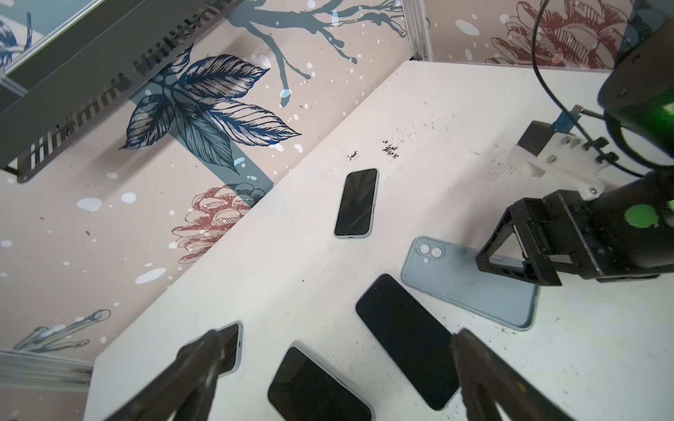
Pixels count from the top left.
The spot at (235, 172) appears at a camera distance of 595 millimeters.
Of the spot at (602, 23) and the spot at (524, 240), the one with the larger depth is the spot at (602, 23).
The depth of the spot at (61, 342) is 541 millimeters.
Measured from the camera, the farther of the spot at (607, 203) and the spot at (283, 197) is the spot at (283, 197).
